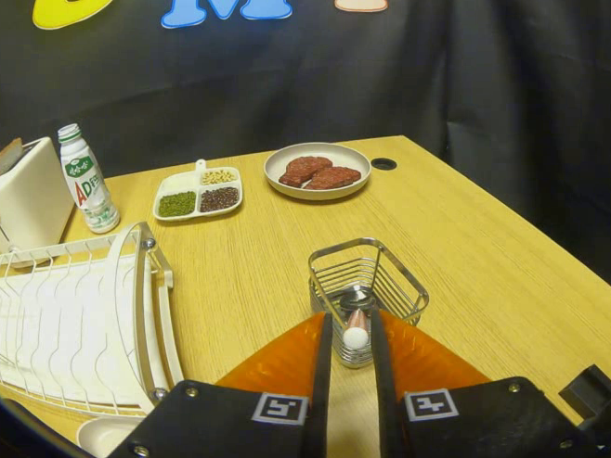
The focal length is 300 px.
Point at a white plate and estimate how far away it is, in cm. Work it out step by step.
Location: (344, 156)
Edge pixels: (265, 171), (370, 171)
Size in pixels = 370 - 265 = 105 px
Real size: about 20.0 cm
Depth = focal length * real size / size in pixels = 300 * 20.0 / 105 = 57.1 cm
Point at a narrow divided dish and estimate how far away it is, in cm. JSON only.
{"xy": [196, 191], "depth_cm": 48.7}
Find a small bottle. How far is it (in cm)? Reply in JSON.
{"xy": [97, 197], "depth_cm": 33.9}
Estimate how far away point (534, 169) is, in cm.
80.1
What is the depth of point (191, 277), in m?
0.328
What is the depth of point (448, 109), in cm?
102.4
